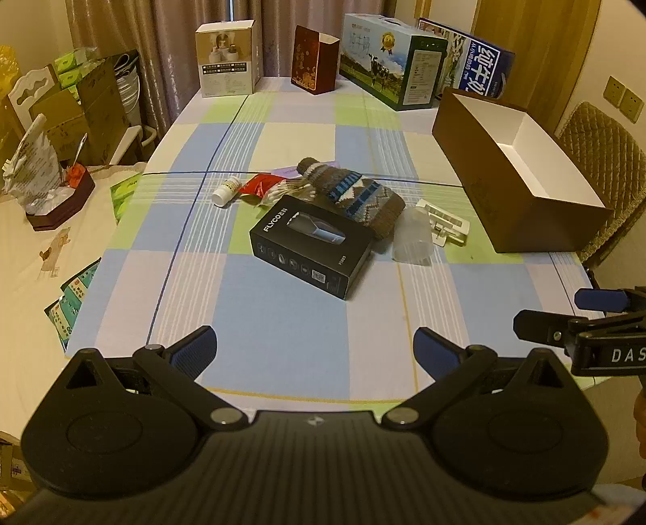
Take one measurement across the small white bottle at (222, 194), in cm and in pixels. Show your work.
Real span ≈ 5.1 cm
Endpoints: (214, 204), (237, 178)
Span in the image = √((237 − 214)² + (204 − 178)²) = 35 px
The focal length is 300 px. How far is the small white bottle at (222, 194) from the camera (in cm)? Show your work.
Distance = focal length × real span ÷ span in the image = 300 × 5.1 ÷ 35 = 43.7 cm
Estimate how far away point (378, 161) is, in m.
0.514
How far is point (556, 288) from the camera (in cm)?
36.6
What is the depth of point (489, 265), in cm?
38.7
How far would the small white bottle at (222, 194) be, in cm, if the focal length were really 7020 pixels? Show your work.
Distance = focal length × real span ÷ span in the image = 7020 × 5.1 ÷ 35 = 1022.9 cm
